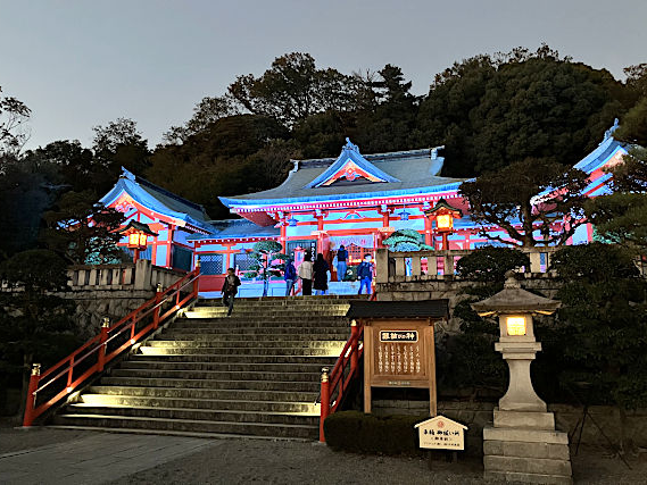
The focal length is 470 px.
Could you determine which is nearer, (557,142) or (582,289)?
(582,289)

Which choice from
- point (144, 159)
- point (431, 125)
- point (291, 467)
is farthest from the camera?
point (144, 159)

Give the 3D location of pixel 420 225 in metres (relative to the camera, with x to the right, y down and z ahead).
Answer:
(4.05, -0.71, 19.53)

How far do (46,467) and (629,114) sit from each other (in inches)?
406

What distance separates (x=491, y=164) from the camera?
32.2 meters

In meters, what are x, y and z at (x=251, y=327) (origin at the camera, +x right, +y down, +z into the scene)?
(-1.85, 2.21, 12.13)

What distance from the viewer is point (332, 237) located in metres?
20.3

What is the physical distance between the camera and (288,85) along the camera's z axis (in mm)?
45635

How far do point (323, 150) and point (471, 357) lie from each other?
30.5 m

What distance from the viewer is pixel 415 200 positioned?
1871 centimetres

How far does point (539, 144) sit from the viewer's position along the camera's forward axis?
99.5 ft

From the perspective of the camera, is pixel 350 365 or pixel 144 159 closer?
pixel 350 365

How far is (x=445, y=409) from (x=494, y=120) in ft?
94.0

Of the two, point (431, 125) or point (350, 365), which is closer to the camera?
point (350, 365)

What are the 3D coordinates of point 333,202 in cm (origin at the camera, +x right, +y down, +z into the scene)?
(42, -163, 1920)

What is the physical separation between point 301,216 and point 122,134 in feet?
103

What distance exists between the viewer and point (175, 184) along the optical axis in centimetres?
3412

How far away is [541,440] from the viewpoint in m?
5.95

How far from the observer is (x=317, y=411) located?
8.34 metres

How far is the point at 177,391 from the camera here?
31.4ft

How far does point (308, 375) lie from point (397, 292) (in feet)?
10.7

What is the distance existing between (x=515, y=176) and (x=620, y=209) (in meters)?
4.17

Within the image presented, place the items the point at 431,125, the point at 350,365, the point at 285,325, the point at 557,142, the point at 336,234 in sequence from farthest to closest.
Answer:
the point at 431,125, the point at 557,142, the point at 336,234, the point at 285,325, the point at 350,365
